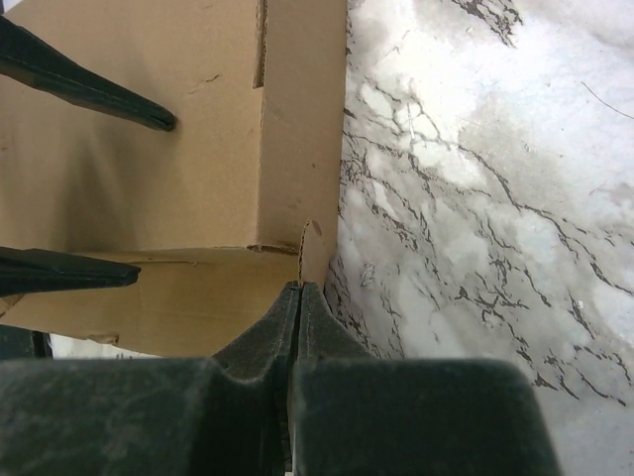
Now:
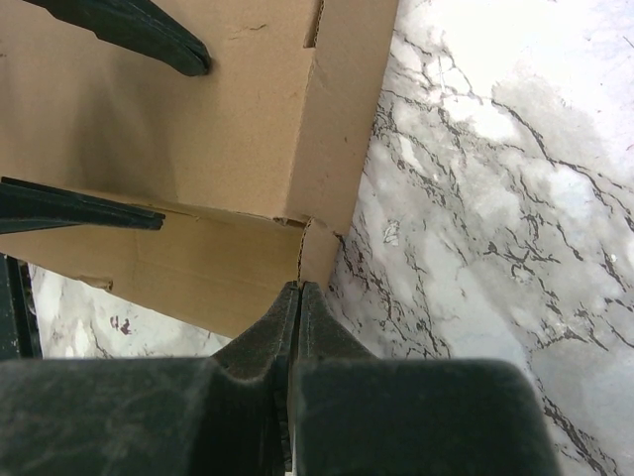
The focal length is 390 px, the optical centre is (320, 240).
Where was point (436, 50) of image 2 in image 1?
[405, 97]
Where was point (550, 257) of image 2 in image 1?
[519, 302]
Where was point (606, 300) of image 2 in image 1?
[575, 348]
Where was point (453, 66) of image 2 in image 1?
[421, 113]
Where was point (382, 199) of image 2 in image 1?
[358, 244]
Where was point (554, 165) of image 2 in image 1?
[519, 209]
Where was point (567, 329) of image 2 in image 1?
[537, 376]
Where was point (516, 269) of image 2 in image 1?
[486, 314]
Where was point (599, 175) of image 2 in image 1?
[564, 220]
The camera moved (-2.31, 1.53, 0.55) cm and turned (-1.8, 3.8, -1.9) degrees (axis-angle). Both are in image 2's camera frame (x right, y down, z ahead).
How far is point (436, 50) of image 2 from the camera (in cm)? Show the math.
Same point in image 1: (405, 97)
Lens distortion: small
Corrected for the turn = (405, 97) rotated by (1.8, -3.8, 1.9) degrees = (384, 87)
Parallax in x = 384 - 436 = -52 px
Pixels from centre = 384 - 320 = 64 px
Depth = (focal length * move right - pixels from centre * move ahead) / parallax = (390 * (-2.31) - 64 * 0.55) / (-52) = (-900.9 - 35.2) / (-52) = -936.1 / (-52) = 18.0 cm
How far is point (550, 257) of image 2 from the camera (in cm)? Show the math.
Same point in image 1: (519, 302)
Lens distortion: small
Corrected for the turn = (519, 302) rotated by (1.8, -3.8, 1.9) degrees = (485, 294)
Parallax in x = 485 - 550 = -65 px
Pixels from centre = 485 - 320 = 165 px
Depth = (focal length * move right - pixels from centre * move ahead) / parallax = (390 * (-2.31) - 165 * 0.55) / (-65) = (-900.9 - 90.75) / (-65) = -991.65 / (-65) = 15.3 cm
